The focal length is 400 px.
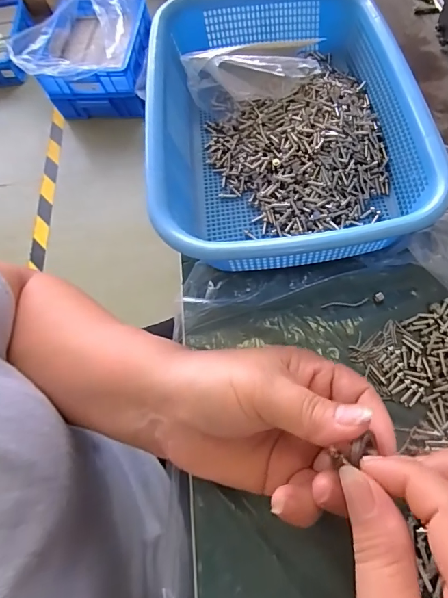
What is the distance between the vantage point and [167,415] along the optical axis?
0.25m

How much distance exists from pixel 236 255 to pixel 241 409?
85 millimetres

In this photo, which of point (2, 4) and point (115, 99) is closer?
point (115, 99)

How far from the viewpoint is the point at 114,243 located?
4.362 feet

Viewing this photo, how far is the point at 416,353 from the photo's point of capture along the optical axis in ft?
0.89

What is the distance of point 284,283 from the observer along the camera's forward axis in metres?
0.30

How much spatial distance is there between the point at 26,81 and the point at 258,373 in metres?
1.94

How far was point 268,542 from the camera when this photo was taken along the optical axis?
263 mm

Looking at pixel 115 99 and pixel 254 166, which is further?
pixel 115 99

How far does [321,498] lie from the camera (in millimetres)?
205

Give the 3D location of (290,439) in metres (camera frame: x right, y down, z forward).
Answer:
(0.041, 0.077, 0.248)

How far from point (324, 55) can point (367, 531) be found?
1.370 feet

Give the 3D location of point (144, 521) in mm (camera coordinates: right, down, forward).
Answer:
(-59, 177, 398)

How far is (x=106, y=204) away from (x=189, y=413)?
1266 mm

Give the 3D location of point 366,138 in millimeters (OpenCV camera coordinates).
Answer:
(126, -141, 317)

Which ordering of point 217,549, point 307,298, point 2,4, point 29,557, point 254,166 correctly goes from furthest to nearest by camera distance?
point 2,4
point 254,166
point 307,298
point 217,549
point 29,557

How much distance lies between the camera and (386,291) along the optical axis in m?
0.29

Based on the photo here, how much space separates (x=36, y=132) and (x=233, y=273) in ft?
5.85

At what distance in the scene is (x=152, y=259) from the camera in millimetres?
1313

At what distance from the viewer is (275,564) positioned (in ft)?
0.84

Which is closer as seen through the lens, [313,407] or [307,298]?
[313,407]

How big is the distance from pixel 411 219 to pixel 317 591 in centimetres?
21.2

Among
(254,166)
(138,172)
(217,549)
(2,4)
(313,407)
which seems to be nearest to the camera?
(313,407)
